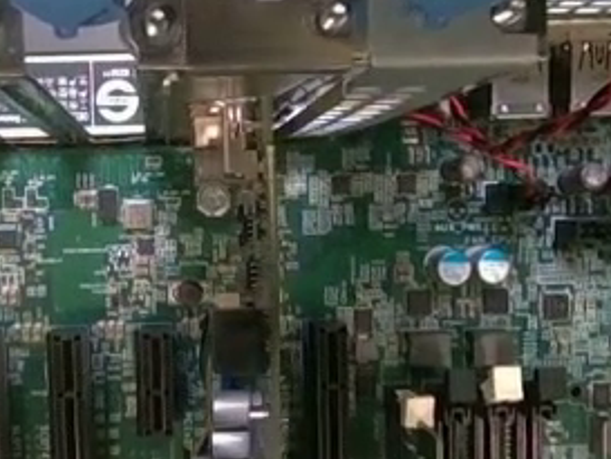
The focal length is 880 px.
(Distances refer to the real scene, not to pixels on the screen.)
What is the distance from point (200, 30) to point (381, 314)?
0.128 meters

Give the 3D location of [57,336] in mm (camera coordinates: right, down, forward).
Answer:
(-59, 26, 203)

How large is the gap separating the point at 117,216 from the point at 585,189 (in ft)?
0.366

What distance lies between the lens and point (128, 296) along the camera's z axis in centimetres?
20.8

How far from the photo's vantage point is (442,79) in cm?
11.4

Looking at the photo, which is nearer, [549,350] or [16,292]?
[16,292]

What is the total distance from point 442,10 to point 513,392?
0.127 m

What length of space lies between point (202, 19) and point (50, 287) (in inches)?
4.76

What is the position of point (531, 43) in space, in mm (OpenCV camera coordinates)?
(26, -22, 108)

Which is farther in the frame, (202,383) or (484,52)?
(202,383)

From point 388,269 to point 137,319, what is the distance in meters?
0.062

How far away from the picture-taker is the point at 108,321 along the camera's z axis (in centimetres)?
20.7

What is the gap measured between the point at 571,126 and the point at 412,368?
67 millimetres

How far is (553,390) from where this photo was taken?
0.222m

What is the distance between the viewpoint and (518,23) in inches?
4.25

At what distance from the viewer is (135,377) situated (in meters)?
0.209

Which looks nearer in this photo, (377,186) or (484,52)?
(484,52)

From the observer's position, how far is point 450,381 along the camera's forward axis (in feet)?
0.688

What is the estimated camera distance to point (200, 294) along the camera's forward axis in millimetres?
211

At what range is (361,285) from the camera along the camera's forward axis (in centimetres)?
21.8

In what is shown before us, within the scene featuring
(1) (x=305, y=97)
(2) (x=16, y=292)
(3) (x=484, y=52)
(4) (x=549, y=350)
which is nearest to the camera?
(3) (x=484, y=52)

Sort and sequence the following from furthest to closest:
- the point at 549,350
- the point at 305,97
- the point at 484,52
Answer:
1. the point at 549,350
2. the point at 305,97
3. the point at 484,52

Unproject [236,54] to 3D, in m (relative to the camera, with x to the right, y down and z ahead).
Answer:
(-0.008, -0.020, 0.103)
